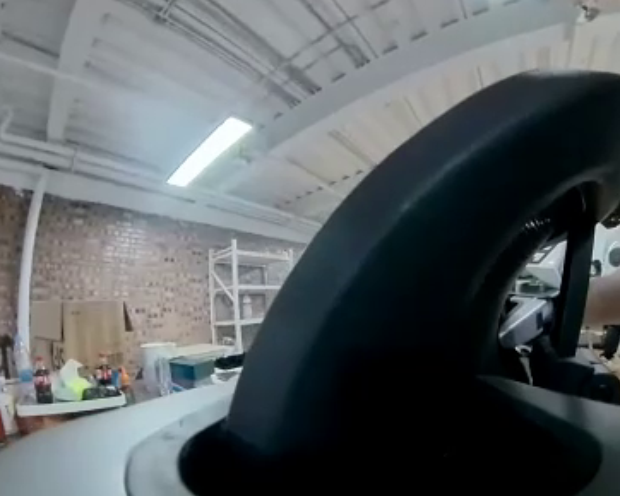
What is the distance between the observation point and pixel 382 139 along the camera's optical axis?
9.643 ft

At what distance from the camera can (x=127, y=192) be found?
288.0 centimetres

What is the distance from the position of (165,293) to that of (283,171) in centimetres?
217.6

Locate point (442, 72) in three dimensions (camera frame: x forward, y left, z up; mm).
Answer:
(1562, -935, 1345)

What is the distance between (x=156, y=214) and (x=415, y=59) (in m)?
3.267

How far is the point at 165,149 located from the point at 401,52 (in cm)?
270.0

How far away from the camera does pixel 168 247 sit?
3217 millimetres

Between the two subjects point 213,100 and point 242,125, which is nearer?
point 242,125

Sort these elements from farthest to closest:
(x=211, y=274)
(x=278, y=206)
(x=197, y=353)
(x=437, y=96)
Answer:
(x=278, y=206) > (x=211, y=274) > (x=197, y=353) > (x=437, y=96)

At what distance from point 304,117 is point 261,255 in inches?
71.94

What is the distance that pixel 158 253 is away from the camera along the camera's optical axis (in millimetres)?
3096

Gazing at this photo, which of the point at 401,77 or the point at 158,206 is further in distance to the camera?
the point at 158,206

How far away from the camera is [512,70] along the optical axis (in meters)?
1.684

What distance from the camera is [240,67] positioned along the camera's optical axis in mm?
1908

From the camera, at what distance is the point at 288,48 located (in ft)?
5.761

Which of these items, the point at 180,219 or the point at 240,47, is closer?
the point at 240,47

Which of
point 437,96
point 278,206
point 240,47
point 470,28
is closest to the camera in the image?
point 470,28

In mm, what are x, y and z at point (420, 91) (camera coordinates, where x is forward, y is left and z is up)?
(2133, -1006, 1540)

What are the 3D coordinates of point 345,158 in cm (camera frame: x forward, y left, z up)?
(334.3, -44.3, 120.8)

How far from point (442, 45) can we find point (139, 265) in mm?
3673

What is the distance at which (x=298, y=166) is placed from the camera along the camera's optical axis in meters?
3.502

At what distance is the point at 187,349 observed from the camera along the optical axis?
2.868 metres

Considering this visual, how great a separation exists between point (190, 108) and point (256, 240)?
91.81 inches
